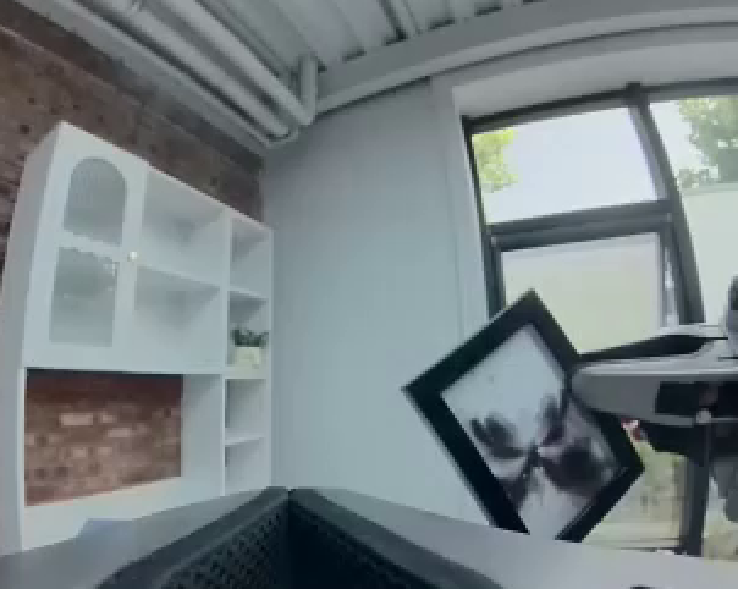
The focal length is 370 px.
The depth at the surface at (179, 135) is 1.53 metres.
The depth at the surface at (384, 174) is 1.85 metres.
The depth at the surface at (160, 463) is 1.24 metres.
The depth at the surface at (42, 23) is 0.86 metres.
